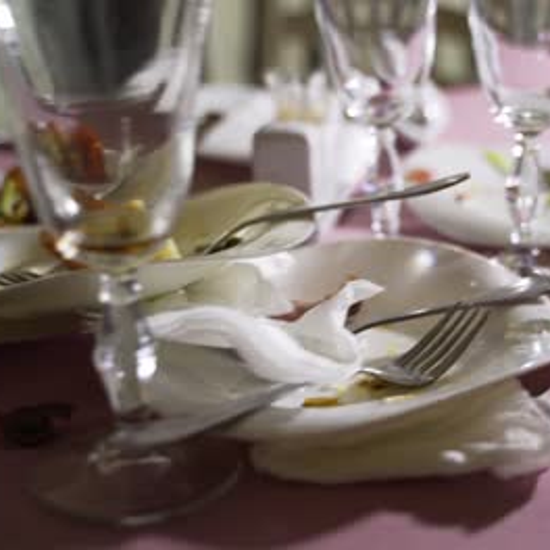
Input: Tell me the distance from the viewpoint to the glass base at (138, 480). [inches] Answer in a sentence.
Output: The distance from the camera to the glass base at (138, 480) is 25.7 inches.
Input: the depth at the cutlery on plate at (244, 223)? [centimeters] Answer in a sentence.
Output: Seen from the camera, the cutlery on plate at (244, 223) lies at a depth of 78.7 centimeters.
